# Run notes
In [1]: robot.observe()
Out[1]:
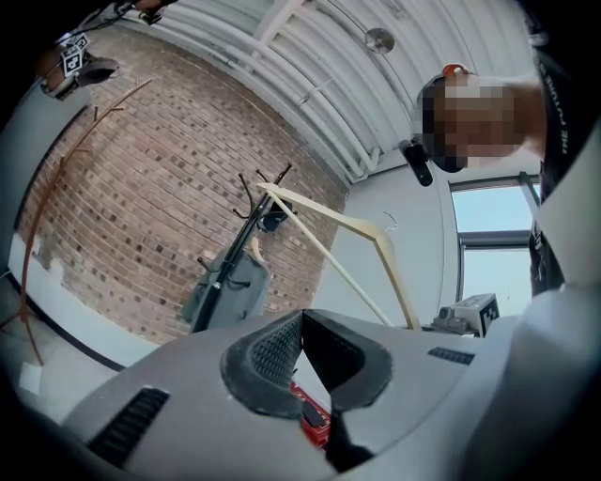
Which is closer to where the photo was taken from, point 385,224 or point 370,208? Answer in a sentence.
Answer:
Point 385,224 is closer.
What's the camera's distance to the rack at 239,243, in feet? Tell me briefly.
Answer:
Roughly 2.3 ft.
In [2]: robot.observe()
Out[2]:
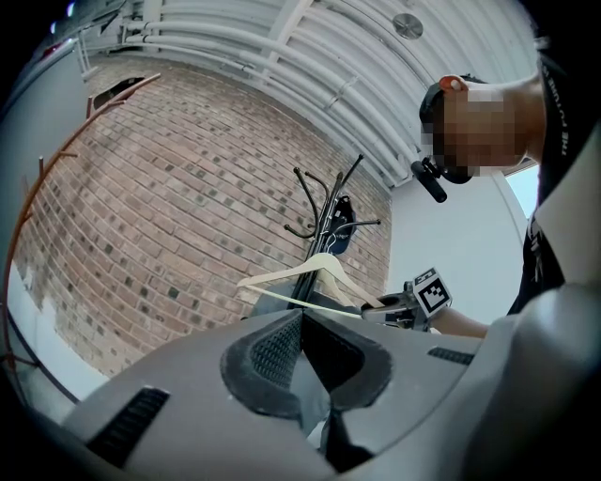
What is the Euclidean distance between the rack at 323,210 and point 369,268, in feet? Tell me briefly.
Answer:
About 2.4 ft apart.
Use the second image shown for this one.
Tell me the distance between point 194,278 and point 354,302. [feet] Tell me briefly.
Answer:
Just about 3.0 ft.
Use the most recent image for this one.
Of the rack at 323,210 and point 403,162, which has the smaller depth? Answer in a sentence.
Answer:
That's the rack at 323,210.
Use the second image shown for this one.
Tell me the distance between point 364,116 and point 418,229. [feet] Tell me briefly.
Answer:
3.8 ft
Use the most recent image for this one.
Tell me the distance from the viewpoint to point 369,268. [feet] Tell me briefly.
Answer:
Estimated at 3.3 ft.
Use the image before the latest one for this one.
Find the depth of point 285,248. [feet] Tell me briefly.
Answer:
Looks like 4.0 ft.
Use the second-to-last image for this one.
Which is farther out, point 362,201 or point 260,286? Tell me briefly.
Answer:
Farther: point 362,201
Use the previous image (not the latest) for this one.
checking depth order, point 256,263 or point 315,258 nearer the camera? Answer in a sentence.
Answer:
That's point 256,263.
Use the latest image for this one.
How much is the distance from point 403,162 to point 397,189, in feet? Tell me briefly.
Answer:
Roughly 1.2 ft in a straight line.
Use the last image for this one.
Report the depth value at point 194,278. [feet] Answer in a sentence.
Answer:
The camera is 1.6 ft from point 194,278.
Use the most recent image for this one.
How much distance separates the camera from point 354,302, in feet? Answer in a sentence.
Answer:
It's roughly 2.9 ft from the lens.
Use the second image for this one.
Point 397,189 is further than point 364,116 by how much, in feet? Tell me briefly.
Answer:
Roughly 1.7 ft farther from the camera.
